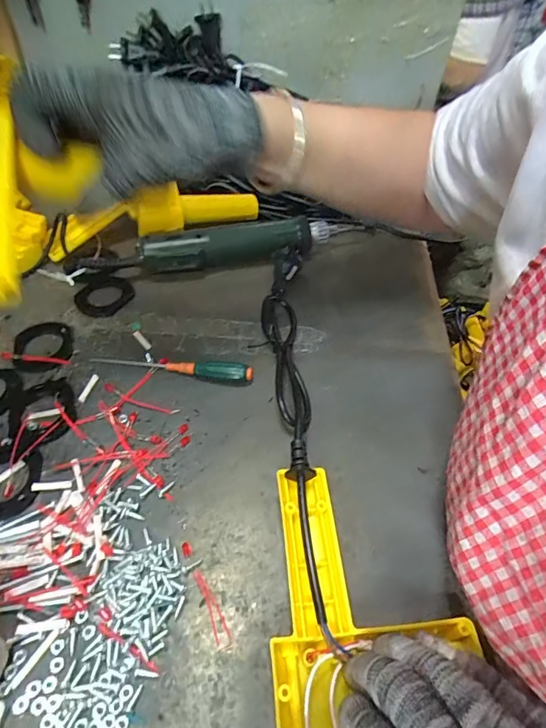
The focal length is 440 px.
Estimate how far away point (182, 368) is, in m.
0.378
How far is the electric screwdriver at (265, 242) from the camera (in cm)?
48.4
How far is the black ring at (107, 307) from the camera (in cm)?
45.2
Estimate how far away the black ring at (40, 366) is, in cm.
40.4
